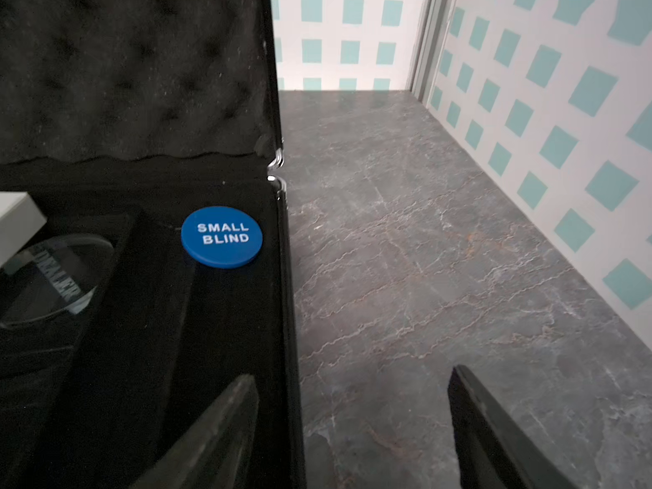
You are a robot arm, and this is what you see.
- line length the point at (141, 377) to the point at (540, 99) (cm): 39.1
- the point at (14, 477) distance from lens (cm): 11.1
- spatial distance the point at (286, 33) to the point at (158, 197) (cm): 33.2
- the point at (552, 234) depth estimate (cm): 27.6
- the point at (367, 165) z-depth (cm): 29.6
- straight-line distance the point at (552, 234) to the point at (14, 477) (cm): 39.6
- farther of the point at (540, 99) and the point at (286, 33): point at (286, 33)
